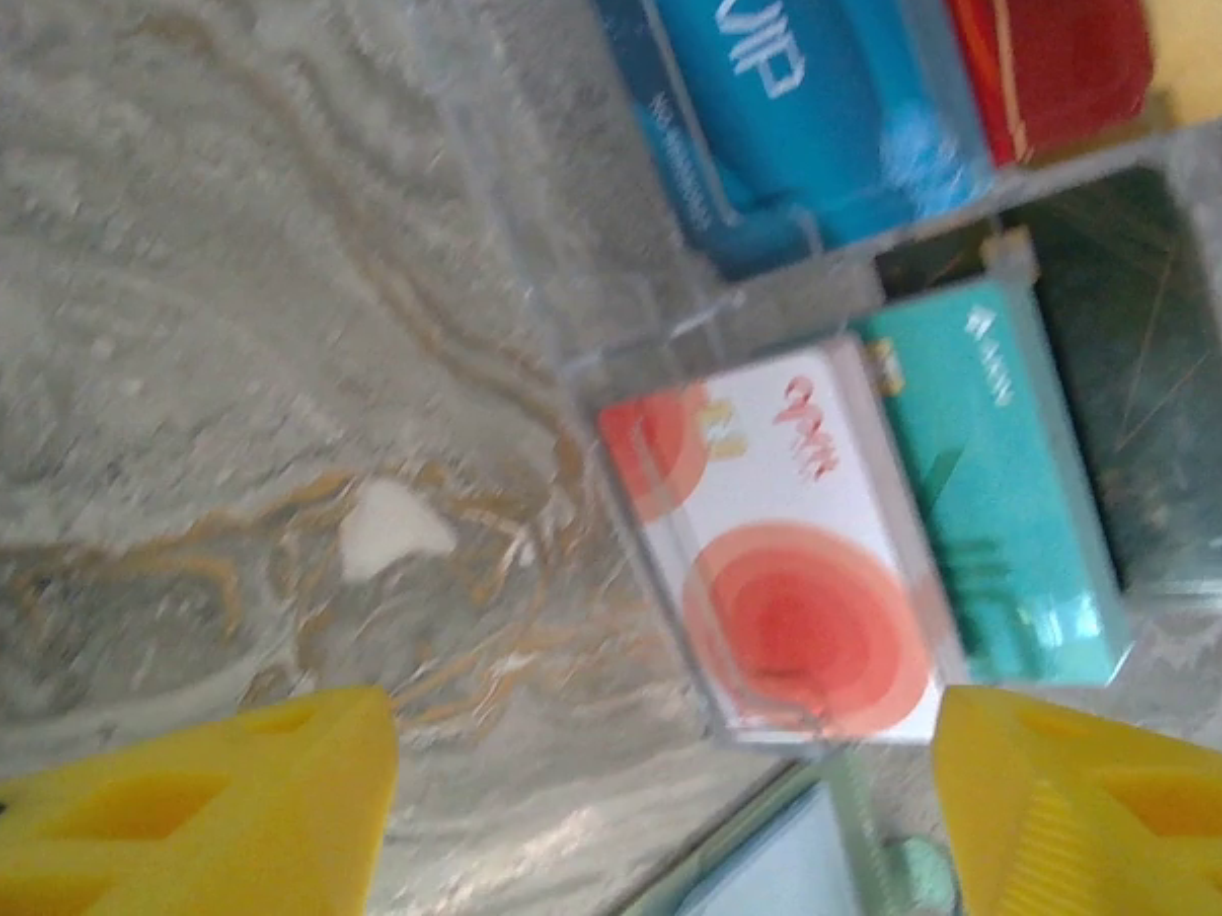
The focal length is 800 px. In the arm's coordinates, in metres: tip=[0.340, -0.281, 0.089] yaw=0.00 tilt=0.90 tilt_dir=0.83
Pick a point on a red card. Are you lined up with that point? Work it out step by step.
Red card: pixel (1058, 35)
Going straight down, the gripper lands at: (416, 670)
Gap right in the image ~ 0.067 m
Gap up in the image ~ 0.108 m
Image right, in the arm's axes = (cos(yaw), sin(yaw)) = (cos(0.00), sin(0.00)) = (1.000, 0.000)
Image up, in the arm's axes = (-sin(yaw), cos(yaw)) = (0.000, 1.000)
Move = gap right * image right + gap up * image up = 0.067 * (1.000, 0.000) + 0.108 * (0.000, 1.000) = (0.067, 0.108) m
Goal = tip + move = (0.340, -0.281) + (0.067, 0.108) = (0.407, -0.173) m
Length of the move = sqrt(0.067**2 + 0.108**2) = 0.127 m
Lined up (within 0.02 m)? 0.127 >= 0.02, so no
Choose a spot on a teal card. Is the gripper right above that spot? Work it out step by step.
Teal card: pixel (987, 493)
Going straight down, the gripper lands at: (416, 670)
Gap right in the image ~ 0.084 m
Gap up in the image ~ 0.033 m
Image right, in the arm's axes = (cos(yaw), sin(yaw)) = (cos(0.00), sin(0.00)) = (1.000, 0.000)
Image up, in the arm's axes = (-sin(yaw), cos(yaw)) = (0.000, 1.000)
Move = gap right * image right + gap up * image up = 0.084 * (1.000, 0.000) + 0.033 * (0.000, 1.000) = (0.084, 0.033) m
Goal = tip + move = (0.340, -0.281) + (0.084, 0.033) = (0.424, -0.248) m
Length of the move = sqrt(0.084**2 + 0.033**2) = 0.090 m
Lined up (within 0.02 m)? 0.090 >= 0.02, so no
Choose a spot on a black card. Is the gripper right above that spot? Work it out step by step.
Black card: pixel (1150, 432)
Going straight down, the gripper lands at: (416, 670)
Gap right in the image ~ 0.103 m
Gap up in the image ~ 0.044 m
Image right, in the arm's axes = (cos(yaw), sin(yaw)) = (cos(0.00), sin(0.00)) = (1.000, 0.000)
Image up, in the arm's axes = (-sin(yaw), cos(yaw)) = (0.000, 1.000)
Move = gap right * image right + gap up * image up = 0.103 * (1.000, 0.000) + 0.044 * (0.000, 1.000) = (0.103, 0.044) m
Goal = tip + move = (0.340, -0.281) + (0.103, 0.044) = (0.443, -0.237) m
Length of the move = sqrt(0.103**2 + 0.044**2) = 0.112 m
Lined up (within 0.02 m)? 0.112 >= 0.02, so no
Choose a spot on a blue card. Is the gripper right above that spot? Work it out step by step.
Blue card: pixel (785, 65)
Going straight down, the gripper lands at: (416, 670)
Gap right in the image ~ 0.035 m
Gap up in the image ~ 0.106 m
Image right, in the arm's axes = (cos(yaw), sin(yaw)) = (cos(0.00), sin(0.00)) = (1.000, 0.000)
Image up, in the arm's axes = (-sin(yaw), cos(yaw)) = (0.000, 1.000)
Move = gap right * image right + gap up * image up = 0.035 * (1.000, 0.000) + 0.106 * (0.000, 1.000) = (0.035, 0.106) m
Goal = tip + move = (0.340, -0.281) + (0.035, 0.106) = (0.375, -0.175) m
Length of the move = sqrt(0.035**2 + 0.106**2) = 0.112 m
Lined up (within 0.02 m)? 0.112 >= 0.02, so no
